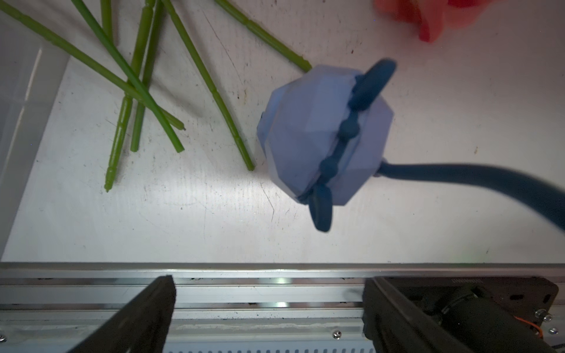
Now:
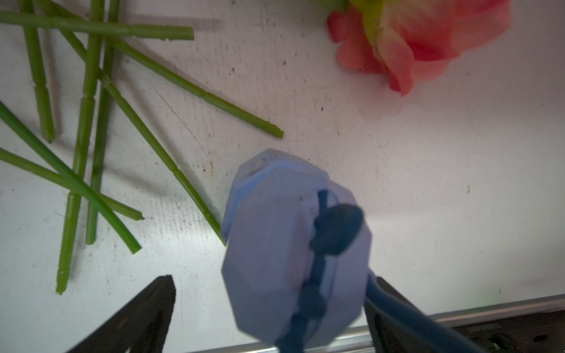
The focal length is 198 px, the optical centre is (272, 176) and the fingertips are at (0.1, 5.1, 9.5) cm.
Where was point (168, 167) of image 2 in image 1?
[208, 88]
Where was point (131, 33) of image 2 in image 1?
out of view
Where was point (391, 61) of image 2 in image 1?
[424, 3]
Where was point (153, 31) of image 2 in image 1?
out of view
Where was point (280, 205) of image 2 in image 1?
[327, 77]
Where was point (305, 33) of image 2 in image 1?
out of view
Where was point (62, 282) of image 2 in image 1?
[110, 180]
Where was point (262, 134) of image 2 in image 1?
[295, 69]
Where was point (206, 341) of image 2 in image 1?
[222, 256]
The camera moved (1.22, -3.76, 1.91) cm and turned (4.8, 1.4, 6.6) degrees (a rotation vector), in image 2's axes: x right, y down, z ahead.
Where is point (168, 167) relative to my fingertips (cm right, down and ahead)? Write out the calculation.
Same point in image 1: (208, 88)
Lens distortion: small, but non-square pixels can throw off triangulation
Depth by eye ≈ 13.2 cm
Right of the camera = (x − centre x) × depth / focal length = (168 − 272) × 13.2 / 198 = -6.9 cm
Down from the camera = (y − centre y) × depth / focal length = (167 − 176) × 13.2 / 198 = -0.6 cm
Offset = (right, down, depth) − fingertips = (-6.9, -0.6, 13.2) − (0.1, 5.1, 9.5) = (-7.0, -5.7, 3.7) cm
Between the fingers? no
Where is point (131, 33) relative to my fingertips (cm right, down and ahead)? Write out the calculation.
Same point in image 1: out of view, so can't triangulate
Depth by eye ≈ 10.6 cm
Right of the camera ≈ -7.6 cm
Down from the camera ≈ -7.1 cm
Offset = (right, down, depth) − fingertips = (-7.6, -7.1, 10.6) − (0.1, 5.1, 9.5) = (-7.7, -12.2, 1.1) cm
Between the fingers? no
